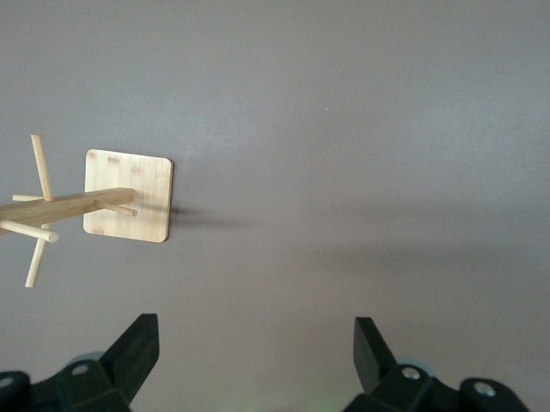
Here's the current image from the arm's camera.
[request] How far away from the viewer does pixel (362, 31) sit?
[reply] Pixel (362, 31) sits about 58.4 centimetres away.
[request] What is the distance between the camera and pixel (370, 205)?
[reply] I'd say 62.5 centimetres.
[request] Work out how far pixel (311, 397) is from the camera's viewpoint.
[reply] I'd say 68.1 centimetres.
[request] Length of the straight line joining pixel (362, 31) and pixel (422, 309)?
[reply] It's about 53.3 centimetres.
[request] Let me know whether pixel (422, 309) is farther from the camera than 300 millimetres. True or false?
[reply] True.
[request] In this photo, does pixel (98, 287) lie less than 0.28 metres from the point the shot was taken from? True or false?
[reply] False.
